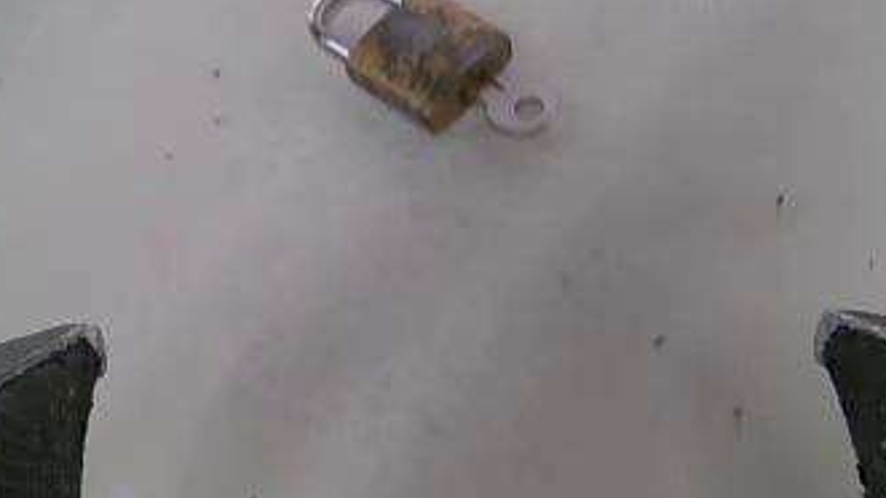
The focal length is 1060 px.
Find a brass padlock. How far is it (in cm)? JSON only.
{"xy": [429, 57], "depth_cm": 19.5}
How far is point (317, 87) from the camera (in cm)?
20.9
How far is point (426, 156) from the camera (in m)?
0.19
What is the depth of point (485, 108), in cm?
19.4
